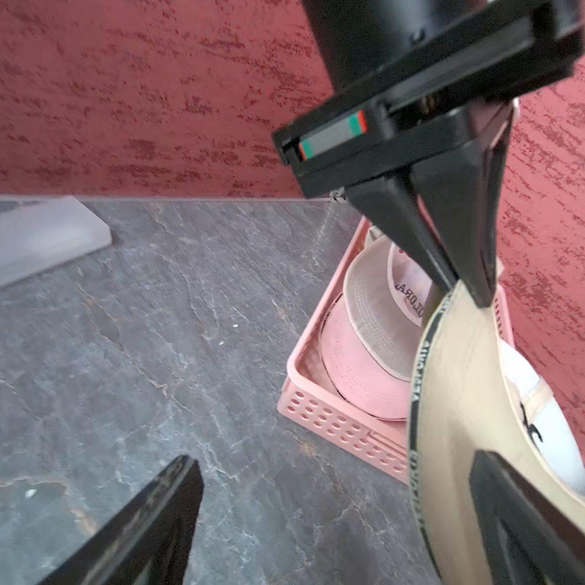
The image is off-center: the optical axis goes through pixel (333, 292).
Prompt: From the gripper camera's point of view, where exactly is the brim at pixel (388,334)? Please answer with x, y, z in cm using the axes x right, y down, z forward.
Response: (7.1, 5.6, 41.6)

